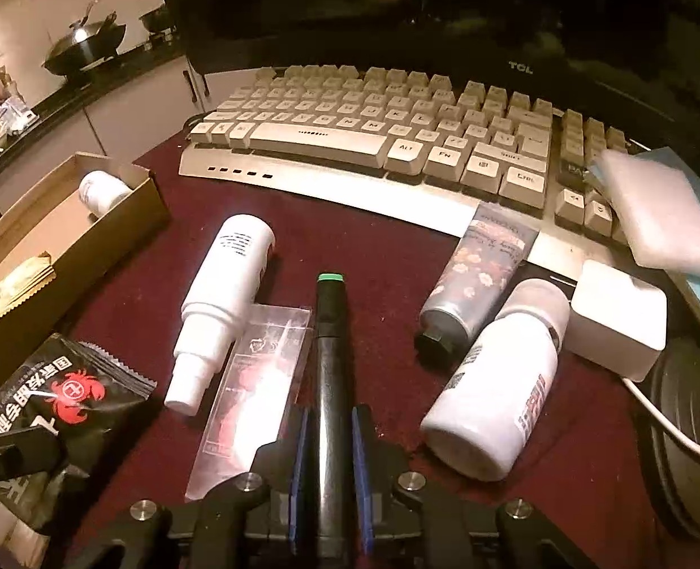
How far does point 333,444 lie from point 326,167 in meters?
0.18

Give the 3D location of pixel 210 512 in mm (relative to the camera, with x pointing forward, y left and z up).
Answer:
(61, 31, -50)

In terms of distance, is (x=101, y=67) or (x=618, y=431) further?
(x=101, y=67)

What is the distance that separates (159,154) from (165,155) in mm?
12

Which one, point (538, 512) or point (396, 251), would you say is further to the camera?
point (396, 251)

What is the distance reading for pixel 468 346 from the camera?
0.13m

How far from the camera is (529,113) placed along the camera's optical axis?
0.689ft

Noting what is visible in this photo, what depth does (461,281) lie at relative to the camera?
0.467 ft

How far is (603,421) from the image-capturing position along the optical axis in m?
0.11

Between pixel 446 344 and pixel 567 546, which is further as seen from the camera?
pixel 446 344

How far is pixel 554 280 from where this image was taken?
162mm

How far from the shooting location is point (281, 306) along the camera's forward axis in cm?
16.4

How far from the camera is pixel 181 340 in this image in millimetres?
130

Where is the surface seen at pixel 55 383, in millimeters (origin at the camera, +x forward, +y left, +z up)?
(105, 126, -38)

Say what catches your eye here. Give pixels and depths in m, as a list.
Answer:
- black marker (331, 393): 0.117 m
- white spray bottle (227, 303): 0.137 m
- keyboard (390, 133): 0.213 m
- floral tube (481, 280): 0.142 m
- white charger (617, 320): 0.115 m

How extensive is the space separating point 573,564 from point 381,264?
0.15 meters

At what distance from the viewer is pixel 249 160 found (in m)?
0.25

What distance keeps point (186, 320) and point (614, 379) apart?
195 mm
